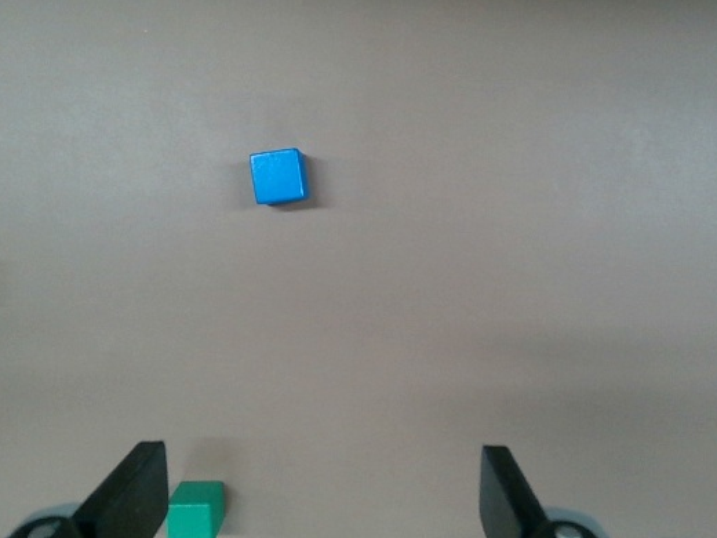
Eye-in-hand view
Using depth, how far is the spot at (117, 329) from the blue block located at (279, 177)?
About 25.6 cm.

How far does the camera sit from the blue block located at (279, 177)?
About 53.2 cm.

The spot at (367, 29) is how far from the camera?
About 56.0 cm.

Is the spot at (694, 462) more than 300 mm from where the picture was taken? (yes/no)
Yes.

